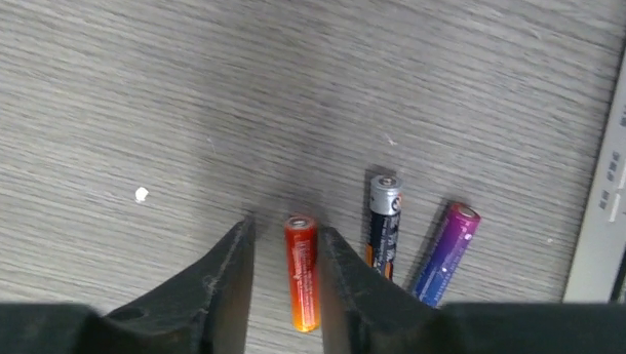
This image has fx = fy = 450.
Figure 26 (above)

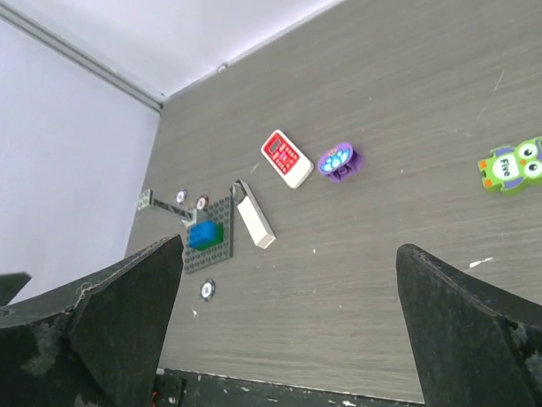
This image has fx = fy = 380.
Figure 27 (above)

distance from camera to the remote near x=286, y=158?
67.1 cm
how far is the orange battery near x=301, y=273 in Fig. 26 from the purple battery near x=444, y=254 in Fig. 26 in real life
4.8 cm
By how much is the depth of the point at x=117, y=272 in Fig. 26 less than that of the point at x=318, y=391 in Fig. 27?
33.6 cm
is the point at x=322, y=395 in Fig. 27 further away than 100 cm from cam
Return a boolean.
False
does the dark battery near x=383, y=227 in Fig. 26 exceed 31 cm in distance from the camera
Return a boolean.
False
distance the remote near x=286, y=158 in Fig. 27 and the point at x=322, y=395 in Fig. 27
37.6 cm
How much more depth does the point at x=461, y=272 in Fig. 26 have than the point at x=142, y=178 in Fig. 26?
2.2 cm
